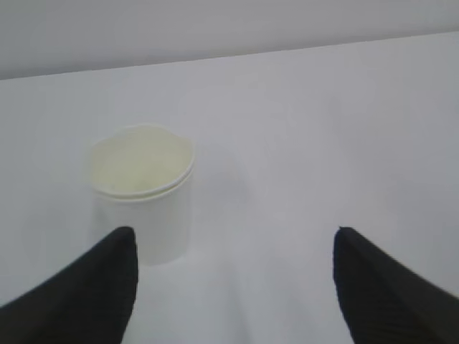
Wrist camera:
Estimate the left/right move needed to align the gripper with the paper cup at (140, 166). 6.8 cm to the left, roughly.
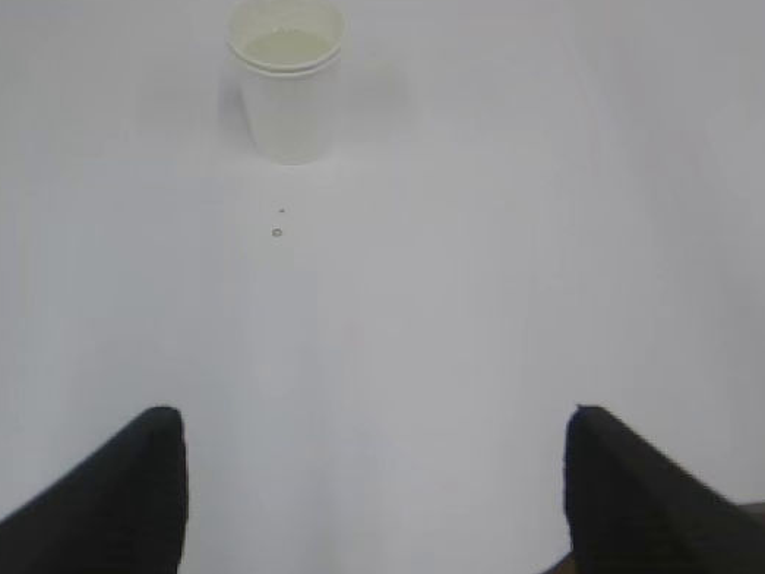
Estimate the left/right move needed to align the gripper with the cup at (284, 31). 5.5 cm to the left, roughly.
